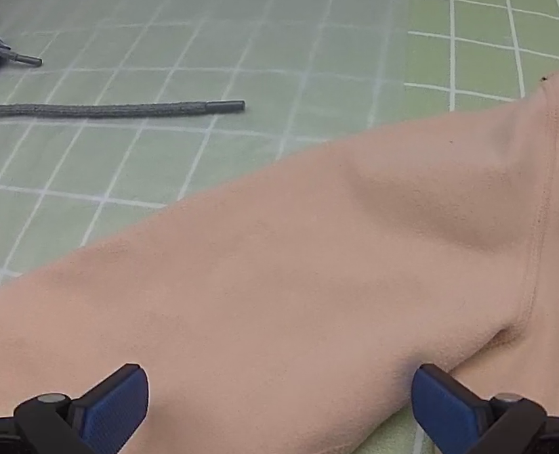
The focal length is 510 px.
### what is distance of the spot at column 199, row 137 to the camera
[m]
0.242 metres, roughly.

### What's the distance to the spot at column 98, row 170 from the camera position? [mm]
Somewhere near 239 millimetres.

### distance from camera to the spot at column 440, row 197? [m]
Close to 0.184 metres.

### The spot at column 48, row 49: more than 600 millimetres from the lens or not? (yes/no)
No

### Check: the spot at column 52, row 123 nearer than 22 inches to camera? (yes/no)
Yes

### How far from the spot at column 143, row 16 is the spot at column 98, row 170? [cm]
About 13.9 centimetres apart.

